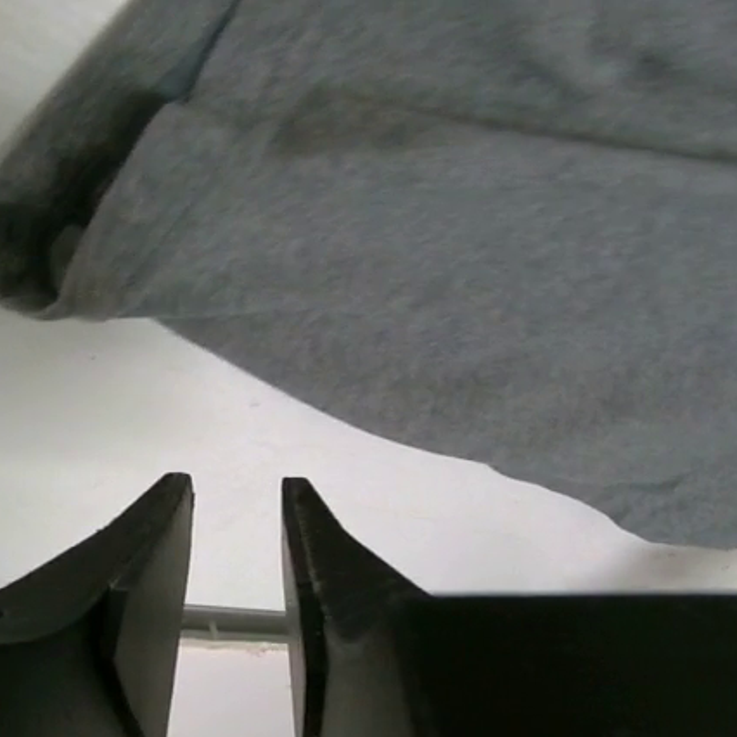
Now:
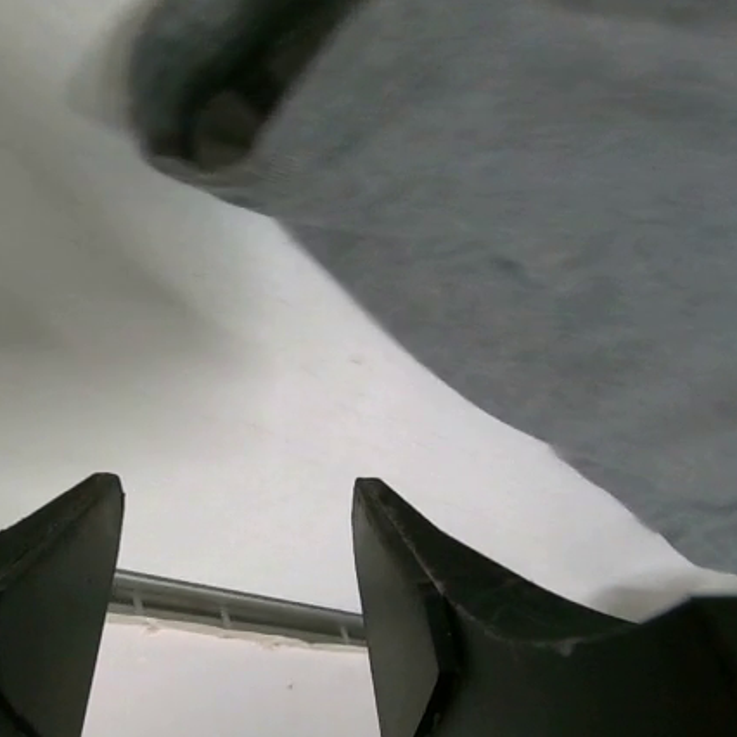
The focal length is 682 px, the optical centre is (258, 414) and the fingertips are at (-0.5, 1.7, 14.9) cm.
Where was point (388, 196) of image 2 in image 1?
[219, 286]
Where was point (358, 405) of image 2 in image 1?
[270, 439]
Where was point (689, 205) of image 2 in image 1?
[506, 245]
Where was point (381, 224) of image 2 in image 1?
[223, 306]
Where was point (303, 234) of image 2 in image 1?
[163, 321]
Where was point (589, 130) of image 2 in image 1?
[381, 207]
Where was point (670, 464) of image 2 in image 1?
[569, 459]
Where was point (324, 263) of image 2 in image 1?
[191, 338]
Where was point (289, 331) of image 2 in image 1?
[184, 391]
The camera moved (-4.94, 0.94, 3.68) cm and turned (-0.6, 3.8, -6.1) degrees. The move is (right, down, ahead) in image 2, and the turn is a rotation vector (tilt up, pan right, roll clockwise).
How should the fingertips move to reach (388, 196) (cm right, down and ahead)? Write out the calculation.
In image 1: (219, 286)
Lens distortion: small
With the camera's turn undone = (219, 286) rotated by (0.6, -3.8, 6.1) degrees = (188, 272)
Parallax in x = 188 - 388 = -200 px
Pixels from centre = 188 - 258 = -70 px
Depth = (focal length × move right - pixels from centre × move ahead) / parallax = (682 × (-4.94) - (-70) × 3.68) / (-200) = (-3369.08 - (-257.6)) / (-200) = -3111.48 / (-200) = 15.6 cm
Right of the camera = (x - centre x) × depth / focal length = (388 - 258) × 15.6 / 682 = 3.0 cm
Down from the camera = (y - centre y) × depth / focal length = (196 - 414) × 15.6 / 682 = -5.0 cm
From the fingertips = (right, down, depth) - fingertips = (3.0, -5.0, 15.6) - (-0.5, 1.7, 14.9) = (3.5, -6.7, 0.7) cm
If I closed now, would that point be between the fingertips? no
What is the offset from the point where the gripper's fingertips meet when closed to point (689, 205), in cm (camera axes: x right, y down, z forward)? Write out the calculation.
In image 1: (506, 245)
Lens distortion: small
With the camera's turn undone = (506, 245) rotated by (0.6, -3.8, 6.1) degrees = (473, 266)
Parallax in x = 473 - 689 = -216 px
Pixels from centre = 473 - 258 = 215 px
Depth = (focal length × move right - pixels from centre × move ahead) / parallax = (682 × (-4.94) - 215 × 3.68) / (-216) = (-3369.08 - 791.2) / (-216) = -4160.28 / (-216) = 19.3 cm
Right of the camera ≈ 12.4 cm
Down from the camera ≈ -6.0 cm
From the fingertips = (right, down, depth) - fingertips = (12.4, -6.0, 19.3) - (-0.5, 1.7, 14.9) = (12.9, -7.7, 4.4) cm
If I closed now, would that point be between the fingertips? no
